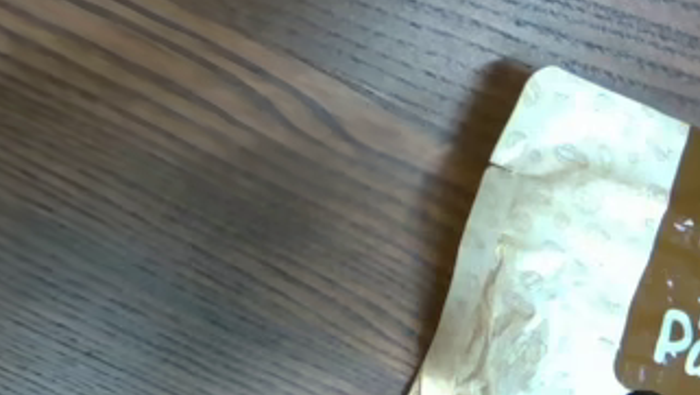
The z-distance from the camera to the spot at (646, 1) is 201 mm.
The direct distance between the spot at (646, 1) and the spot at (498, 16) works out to 40 mm.
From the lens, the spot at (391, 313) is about 216 mm away.
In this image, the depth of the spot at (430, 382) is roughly 213 mm.
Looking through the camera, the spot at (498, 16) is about 198 mm away.
